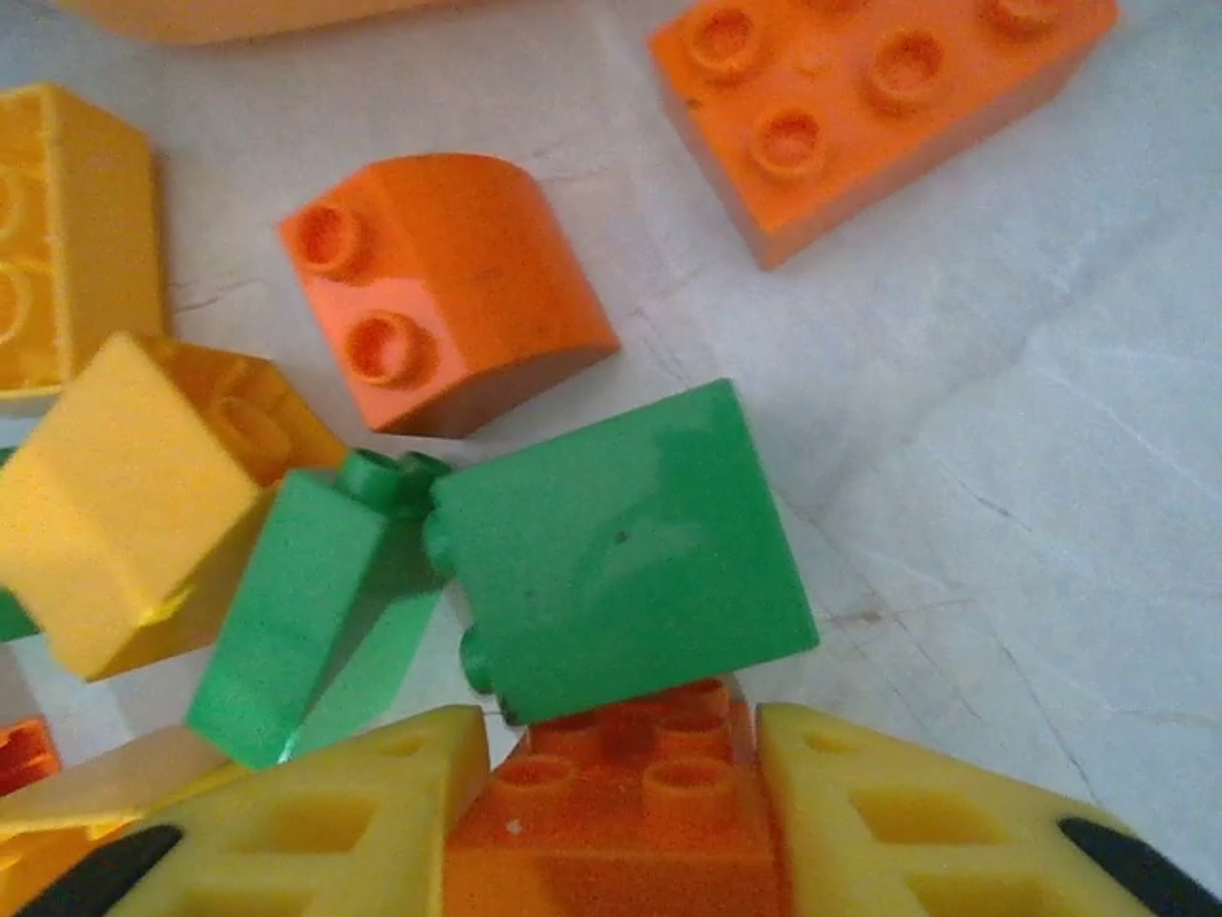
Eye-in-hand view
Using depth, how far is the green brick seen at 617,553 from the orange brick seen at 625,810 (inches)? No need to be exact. 1 in
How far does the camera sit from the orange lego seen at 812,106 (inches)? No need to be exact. 4 in
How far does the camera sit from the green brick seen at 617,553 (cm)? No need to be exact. 9 cm
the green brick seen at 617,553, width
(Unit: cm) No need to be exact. 4 cm
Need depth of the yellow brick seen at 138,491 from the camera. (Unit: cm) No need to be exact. 10 cm
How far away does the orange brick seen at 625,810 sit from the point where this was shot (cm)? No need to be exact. 7 cm
